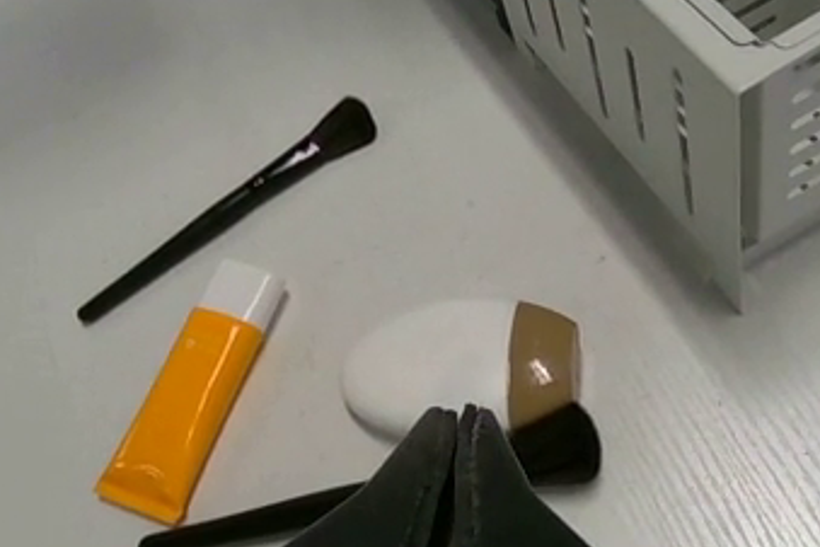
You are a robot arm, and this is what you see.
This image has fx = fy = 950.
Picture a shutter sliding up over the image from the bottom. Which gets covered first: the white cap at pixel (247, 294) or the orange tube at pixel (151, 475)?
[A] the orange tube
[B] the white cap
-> [A] the orange tube
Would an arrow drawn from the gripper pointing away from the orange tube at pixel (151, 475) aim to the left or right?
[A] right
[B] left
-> [A] right
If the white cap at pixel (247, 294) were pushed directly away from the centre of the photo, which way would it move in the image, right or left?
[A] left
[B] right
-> [A] left
